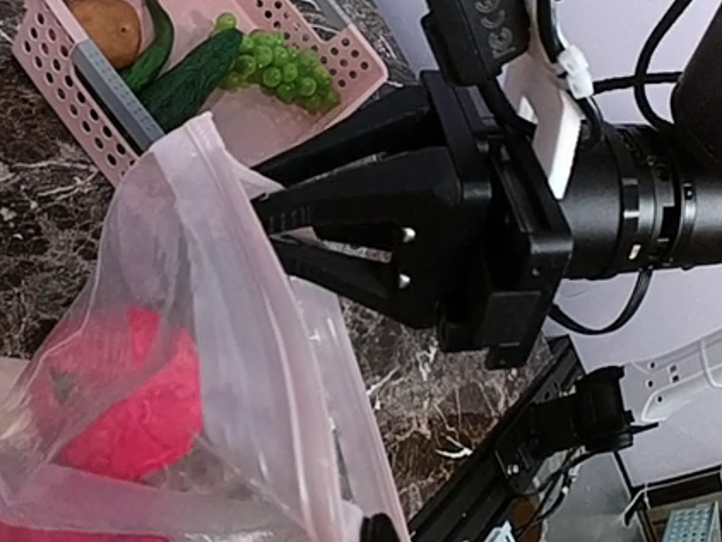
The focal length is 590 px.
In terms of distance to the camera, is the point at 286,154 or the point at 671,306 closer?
the point at 286,154

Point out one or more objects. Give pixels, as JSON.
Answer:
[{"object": "pinkish zipper strip", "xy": [276, 305]}]

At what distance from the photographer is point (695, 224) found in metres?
0.182

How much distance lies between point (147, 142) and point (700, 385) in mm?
495

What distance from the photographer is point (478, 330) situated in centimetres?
17.4

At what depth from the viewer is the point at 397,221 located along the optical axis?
0.176 meters

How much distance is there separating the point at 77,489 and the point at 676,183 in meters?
0.233

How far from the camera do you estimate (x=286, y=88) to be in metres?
0.527

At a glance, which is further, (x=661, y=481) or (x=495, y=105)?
(x=661, y=481)

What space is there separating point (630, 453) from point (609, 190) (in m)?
0.782

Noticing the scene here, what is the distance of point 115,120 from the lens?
0.335m

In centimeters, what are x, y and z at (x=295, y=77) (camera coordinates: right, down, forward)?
(-6.1, -17.9, 52.3)

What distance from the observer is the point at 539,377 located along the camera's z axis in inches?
28.59

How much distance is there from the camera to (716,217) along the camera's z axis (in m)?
0.182

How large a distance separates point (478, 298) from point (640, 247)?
63 mm

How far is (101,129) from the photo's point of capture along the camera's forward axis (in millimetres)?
342

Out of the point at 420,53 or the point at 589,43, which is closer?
the point at 589,43

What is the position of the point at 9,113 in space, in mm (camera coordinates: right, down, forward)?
(-236, -102, 335)
